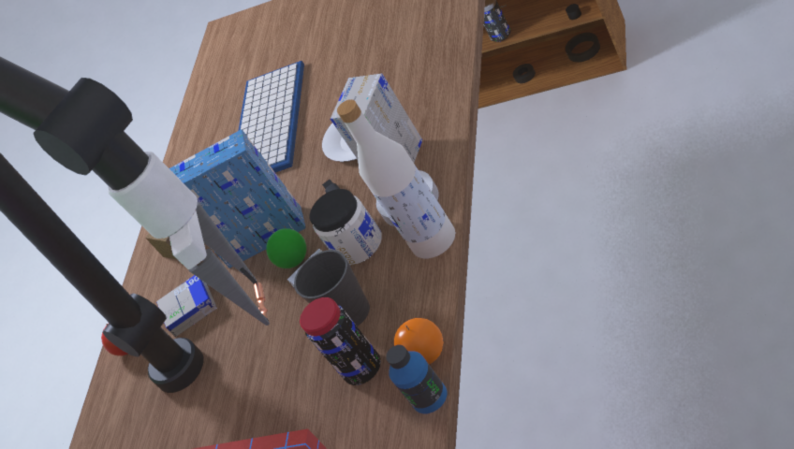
Okay, the keyboard at (273, 113) versus the spot at pixel (403, 216): which one's closer to the camera? Answer in a sentence.
Between the spot at pixel (403, 216) and the keyboard at (273, 113), the nearer to the camera turns out to be the spot at pixel (403, 216).
Nearer to camera: the jar at (345, 225), or the bottle at (416, 380)? Answer in a sentence.
Checking the jar at (345, 225) against the bottle at (416, 380), the one with less depth is the bottle.
The ball at (286, 248) is how far from the camera, in cm? Answer in a sentence.
Seen from the camera, the ball at (286, 248) lies at a depth of 180 cm.
